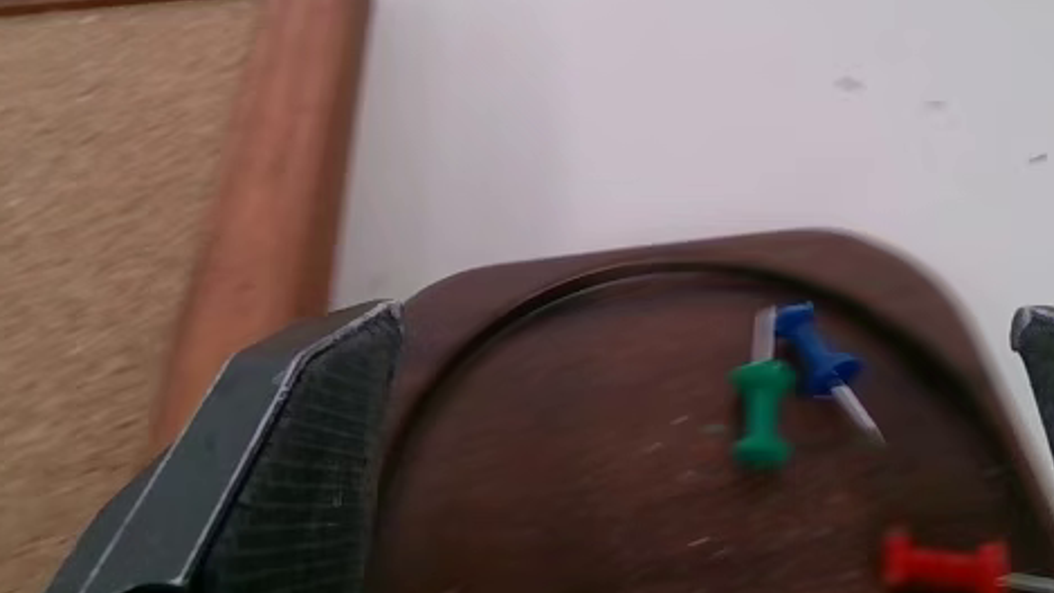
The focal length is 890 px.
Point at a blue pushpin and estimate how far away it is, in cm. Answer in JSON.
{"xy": [828, 376], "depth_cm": 12.9}
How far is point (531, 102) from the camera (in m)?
0.18
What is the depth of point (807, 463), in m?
0.12
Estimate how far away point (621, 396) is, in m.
0.13
